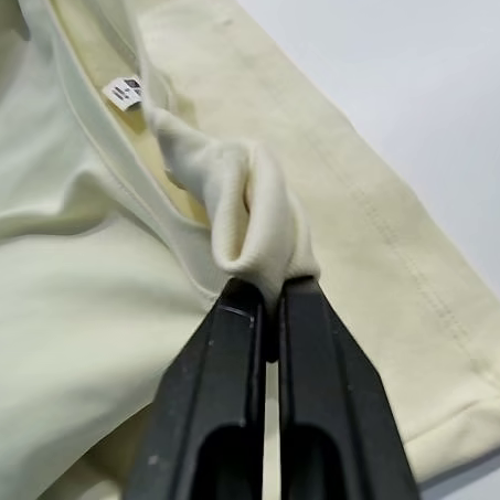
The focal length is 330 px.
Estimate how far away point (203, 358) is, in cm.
6.4
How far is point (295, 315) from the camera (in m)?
0.070
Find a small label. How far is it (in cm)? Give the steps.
Location: (123, 92)
Endpoints: (112, 102), (140, 81)
Apparent size = sqrt((140 - 112)**2 + (102 - 81)**2) = 35 px
Real size ~ 1.9 cm
Distance from the camera = focal length * real size / apparent size = 330 * 1.9 / 35 = 17.9 cm
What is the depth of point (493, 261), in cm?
13.0
